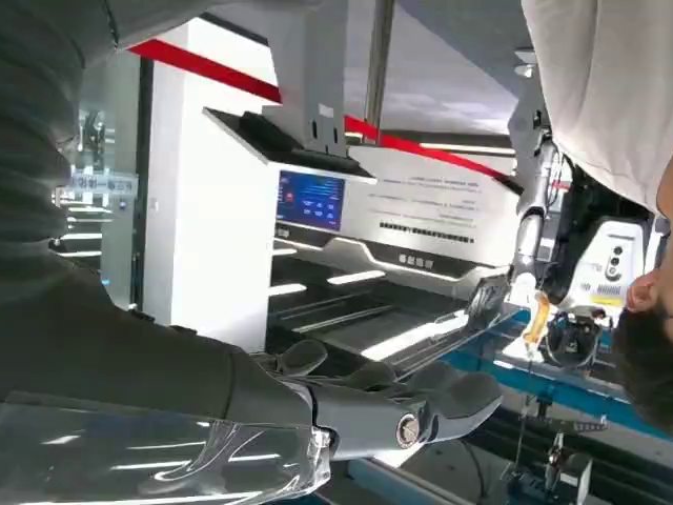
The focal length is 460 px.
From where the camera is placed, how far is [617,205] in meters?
1.670

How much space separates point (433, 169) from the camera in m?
7.185

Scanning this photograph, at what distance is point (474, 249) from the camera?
22.450 ft

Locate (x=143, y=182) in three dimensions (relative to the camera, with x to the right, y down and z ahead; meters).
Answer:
(-1.424, -0.520, 3.512)

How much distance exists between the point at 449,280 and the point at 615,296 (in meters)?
5.556

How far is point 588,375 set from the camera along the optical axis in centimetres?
388.8

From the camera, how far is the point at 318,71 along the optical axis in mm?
1306

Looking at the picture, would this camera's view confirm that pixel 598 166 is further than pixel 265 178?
No

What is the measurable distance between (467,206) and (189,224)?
15.276 ft

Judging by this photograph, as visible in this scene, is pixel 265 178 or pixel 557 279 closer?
pixel 557 279

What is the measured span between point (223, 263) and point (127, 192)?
863mm

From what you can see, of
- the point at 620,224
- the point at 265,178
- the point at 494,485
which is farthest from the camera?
the point at 265,178

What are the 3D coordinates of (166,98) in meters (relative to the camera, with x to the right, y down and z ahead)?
(-1.185, -1.085, 3.310)

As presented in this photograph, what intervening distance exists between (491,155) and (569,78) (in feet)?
21.106

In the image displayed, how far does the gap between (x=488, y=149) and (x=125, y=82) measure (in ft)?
16.010

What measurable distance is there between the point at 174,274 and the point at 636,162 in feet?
10.633

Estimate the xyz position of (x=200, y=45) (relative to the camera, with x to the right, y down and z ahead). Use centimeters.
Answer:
(-91.9, -140.8, 318.4)

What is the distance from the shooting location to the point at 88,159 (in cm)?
342.5

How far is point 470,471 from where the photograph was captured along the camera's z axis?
306.0 cm

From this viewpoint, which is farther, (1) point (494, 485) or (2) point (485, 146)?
(2) point (485, 146)

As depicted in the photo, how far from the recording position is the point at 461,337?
480.2 centimetres

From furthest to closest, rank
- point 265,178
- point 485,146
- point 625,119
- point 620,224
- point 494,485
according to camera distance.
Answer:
1. point 485,146
2. point 265,178
3. point 494,485
4. point 620,224
5. point 625,119

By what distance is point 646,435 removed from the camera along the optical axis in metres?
3.282
